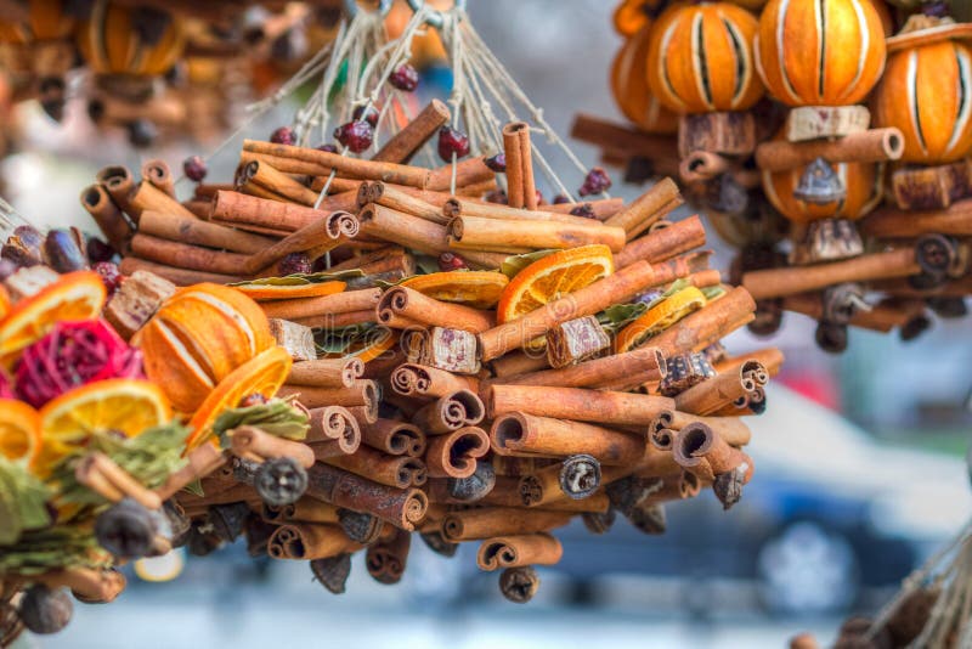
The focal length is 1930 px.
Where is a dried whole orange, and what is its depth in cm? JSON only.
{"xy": [201, 340], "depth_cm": 81.7}
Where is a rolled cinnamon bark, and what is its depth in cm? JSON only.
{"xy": [575, 405], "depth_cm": 90.8}
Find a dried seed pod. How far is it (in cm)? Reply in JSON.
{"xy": [126, 529], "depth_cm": 76.4}
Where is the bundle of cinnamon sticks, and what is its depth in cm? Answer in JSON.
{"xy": [452, 355], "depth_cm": 89.9}
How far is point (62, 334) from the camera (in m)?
0.777
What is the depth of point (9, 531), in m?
0.758
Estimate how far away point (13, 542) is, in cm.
77.2
